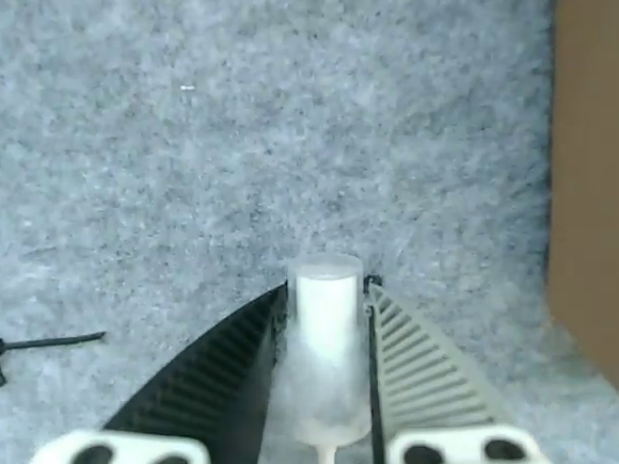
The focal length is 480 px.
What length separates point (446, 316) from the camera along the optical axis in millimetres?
123

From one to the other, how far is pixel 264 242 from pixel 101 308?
49mm

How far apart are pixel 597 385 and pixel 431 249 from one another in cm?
5.9

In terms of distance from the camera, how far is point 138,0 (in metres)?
0.104

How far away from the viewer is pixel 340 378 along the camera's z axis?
11.5 cm

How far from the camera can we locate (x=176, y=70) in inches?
4.26

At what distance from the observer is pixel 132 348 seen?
0.134 meters

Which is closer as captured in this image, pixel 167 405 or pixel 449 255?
pixel 167 405

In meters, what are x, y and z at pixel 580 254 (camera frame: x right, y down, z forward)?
(0.054, 0.004, 0.096)

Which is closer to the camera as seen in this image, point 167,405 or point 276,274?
point 167,405

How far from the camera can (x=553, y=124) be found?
104 mm

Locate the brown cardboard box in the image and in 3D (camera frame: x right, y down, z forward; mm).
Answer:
[598,188], at (51, -8, 86)

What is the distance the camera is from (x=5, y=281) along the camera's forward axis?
5.14 inches

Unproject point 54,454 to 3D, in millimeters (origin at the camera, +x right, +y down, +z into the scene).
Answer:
(-39, 34, 73)

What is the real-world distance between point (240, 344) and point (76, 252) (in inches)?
2.07

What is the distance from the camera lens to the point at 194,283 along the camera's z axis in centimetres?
12.6

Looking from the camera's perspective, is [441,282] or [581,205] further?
[441,282]

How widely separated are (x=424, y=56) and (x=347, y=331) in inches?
2.49
